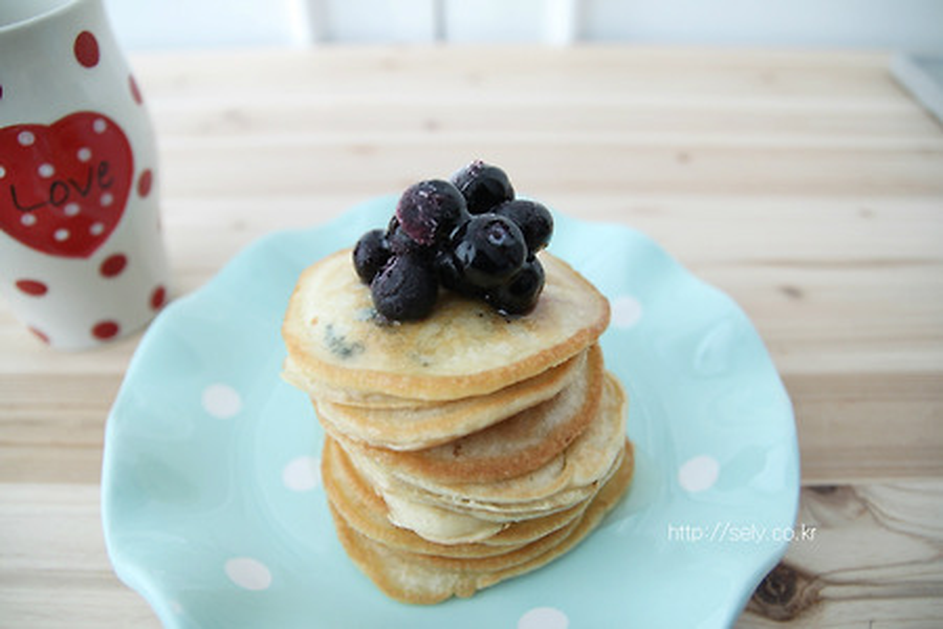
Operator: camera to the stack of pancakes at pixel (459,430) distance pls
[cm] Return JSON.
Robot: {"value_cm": 22}
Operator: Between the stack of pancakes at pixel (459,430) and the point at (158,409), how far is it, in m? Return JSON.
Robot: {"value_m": 0.09}
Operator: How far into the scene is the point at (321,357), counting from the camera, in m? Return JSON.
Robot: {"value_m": 0.23}
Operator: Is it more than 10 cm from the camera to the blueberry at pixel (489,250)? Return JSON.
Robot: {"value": true}
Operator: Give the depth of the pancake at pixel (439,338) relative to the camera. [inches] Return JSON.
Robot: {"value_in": 9}
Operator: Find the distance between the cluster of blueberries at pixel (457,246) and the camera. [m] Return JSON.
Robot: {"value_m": 0.22}
